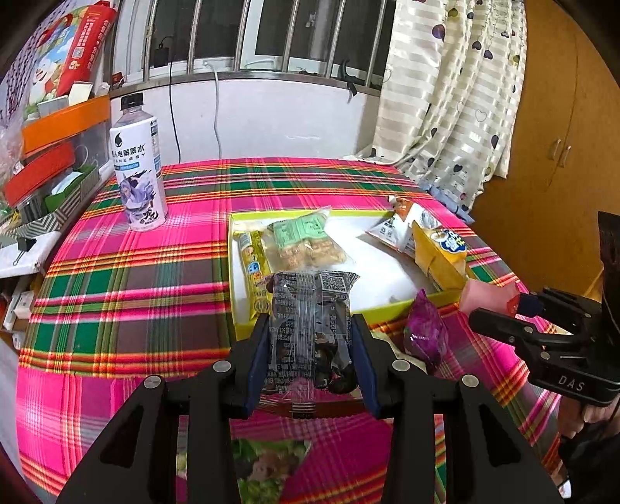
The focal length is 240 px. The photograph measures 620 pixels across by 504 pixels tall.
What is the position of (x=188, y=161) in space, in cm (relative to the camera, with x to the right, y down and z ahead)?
(-37.6, -31.1, 63.4)

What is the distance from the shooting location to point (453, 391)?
6.3cm

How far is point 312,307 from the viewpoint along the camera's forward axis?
0.115 m

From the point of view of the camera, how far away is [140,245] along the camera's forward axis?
0.251 meters

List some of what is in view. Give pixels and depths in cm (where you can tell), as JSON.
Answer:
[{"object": "purple packet", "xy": [424, 333], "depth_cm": 17.4}, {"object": "yellow bar", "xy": [252, 267], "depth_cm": 22.1}, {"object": "white drink bottle", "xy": [138, 170], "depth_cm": 21.6}, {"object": "dark clear-wrapped snack packet", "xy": [310, 321]}, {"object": "yellow tray", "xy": [391, 308], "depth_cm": 20.0}, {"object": "green snack bag", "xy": [305, 240], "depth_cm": 22.3}]

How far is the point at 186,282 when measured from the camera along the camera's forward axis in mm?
224

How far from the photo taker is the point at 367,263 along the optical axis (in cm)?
28.3

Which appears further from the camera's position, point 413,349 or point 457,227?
point 457,227

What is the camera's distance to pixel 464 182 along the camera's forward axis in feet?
2.737

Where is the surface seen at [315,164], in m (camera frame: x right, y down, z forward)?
(0.018, -0.230, 0.537)

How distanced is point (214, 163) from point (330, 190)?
0.272 m

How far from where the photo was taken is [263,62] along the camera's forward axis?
543mm

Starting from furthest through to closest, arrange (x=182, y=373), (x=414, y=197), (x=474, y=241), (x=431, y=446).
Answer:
(x=414, y=197), (x=474, y=241), (x=182, y=373), (x=431, y=446)

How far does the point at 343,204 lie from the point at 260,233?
0.188 m

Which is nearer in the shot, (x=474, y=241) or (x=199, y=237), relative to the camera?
(x=199, y=237)

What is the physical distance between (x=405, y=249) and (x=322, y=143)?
58.3cm

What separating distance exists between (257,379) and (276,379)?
0.066ft

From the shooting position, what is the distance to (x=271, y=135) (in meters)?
0.664
